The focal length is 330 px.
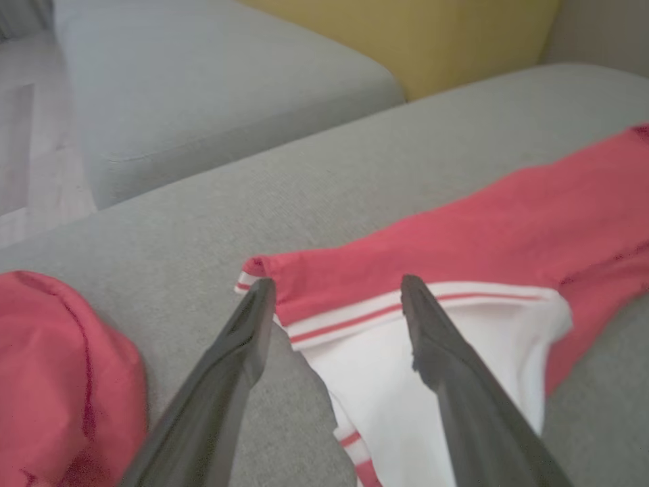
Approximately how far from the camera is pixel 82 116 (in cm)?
56.7

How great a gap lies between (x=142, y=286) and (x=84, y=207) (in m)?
0.890

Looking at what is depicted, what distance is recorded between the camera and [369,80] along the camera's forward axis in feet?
1.979

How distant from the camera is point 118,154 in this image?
470 millimetres

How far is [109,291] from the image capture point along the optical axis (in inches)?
9.50

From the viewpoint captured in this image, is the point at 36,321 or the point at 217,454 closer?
the point at 217,454

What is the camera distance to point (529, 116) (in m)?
0.385

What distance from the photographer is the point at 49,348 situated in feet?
0.585

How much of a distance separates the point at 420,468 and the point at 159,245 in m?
0.243

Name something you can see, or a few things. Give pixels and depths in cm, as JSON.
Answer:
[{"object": "garment", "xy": [512, 216], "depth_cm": 23.3}, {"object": "yellow block", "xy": [418, 34], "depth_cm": 60.4}]

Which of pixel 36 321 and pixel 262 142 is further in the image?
pixel 262 142

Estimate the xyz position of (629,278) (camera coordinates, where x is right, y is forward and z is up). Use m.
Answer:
(0.195, 0.197, -0.022)

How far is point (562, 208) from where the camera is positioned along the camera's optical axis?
23.4 centimetres

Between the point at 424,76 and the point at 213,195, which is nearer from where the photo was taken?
the point at 213,195

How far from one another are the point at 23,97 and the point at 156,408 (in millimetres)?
2085

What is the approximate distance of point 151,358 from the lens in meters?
0.200

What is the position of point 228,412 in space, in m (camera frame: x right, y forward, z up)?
(-0.020, 0.067, -0.035)

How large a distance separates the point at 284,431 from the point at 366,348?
0.197 feet
